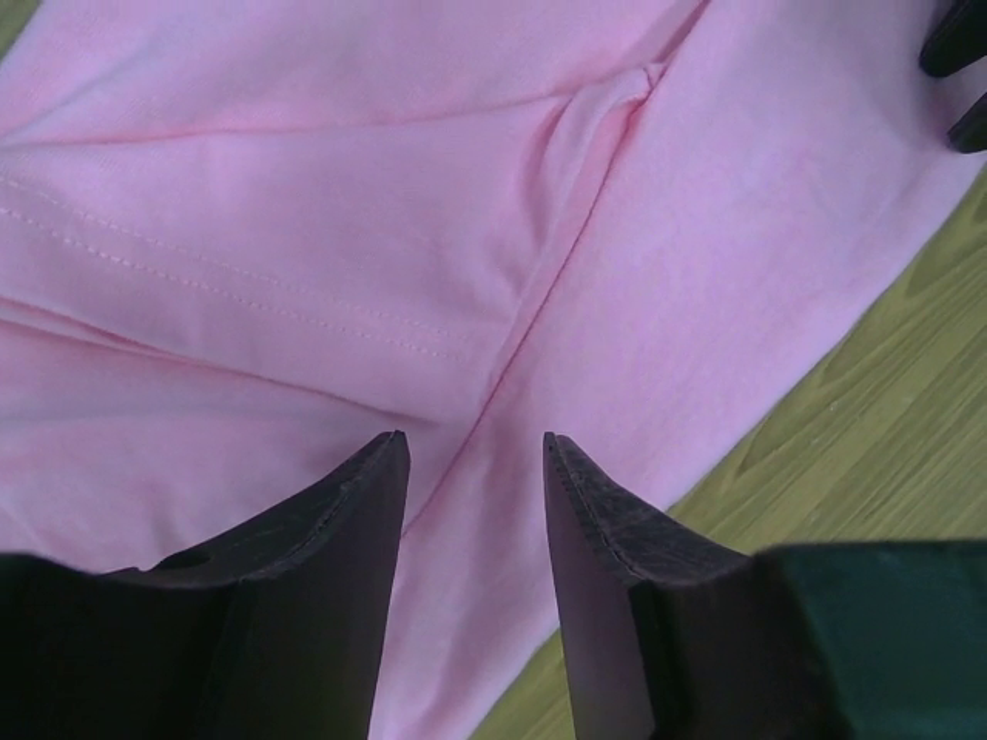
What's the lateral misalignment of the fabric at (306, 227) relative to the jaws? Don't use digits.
left: four centimetres
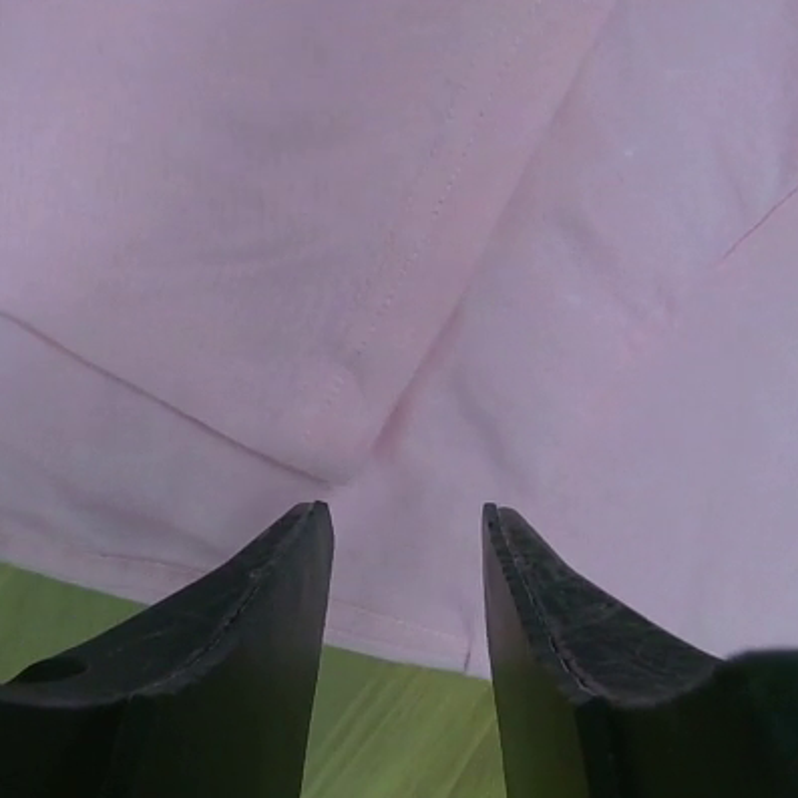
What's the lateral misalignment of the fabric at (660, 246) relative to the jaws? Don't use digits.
right: six centimetres
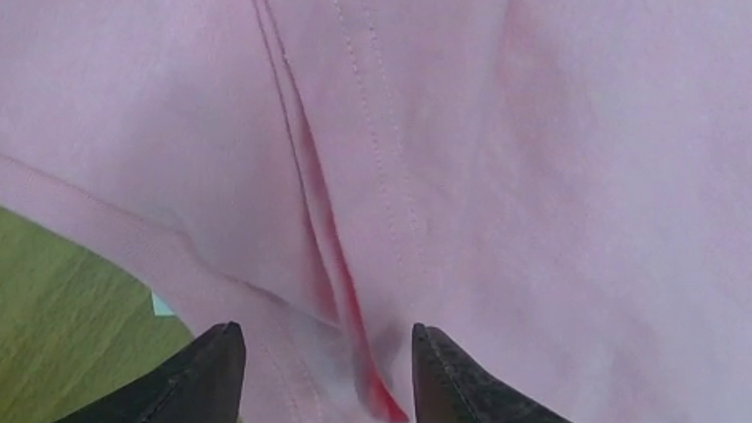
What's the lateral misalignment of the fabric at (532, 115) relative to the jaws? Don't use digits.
right: five centimetres
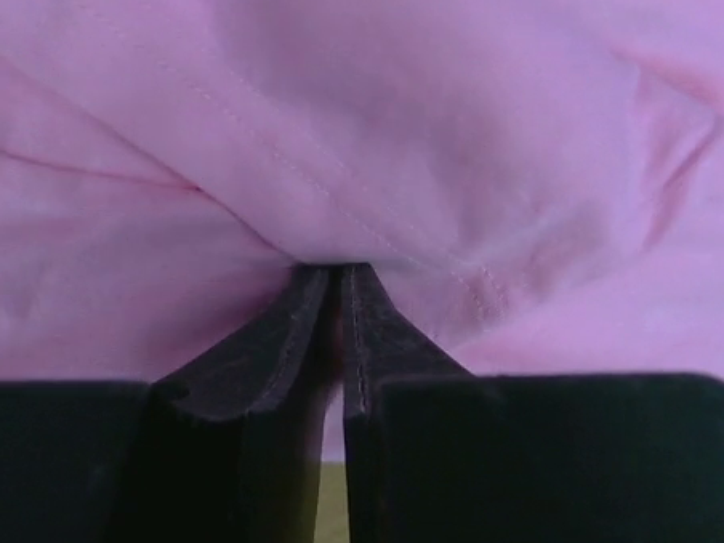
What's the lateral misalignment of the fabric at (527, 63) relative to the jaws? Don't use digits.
right: four centimetres
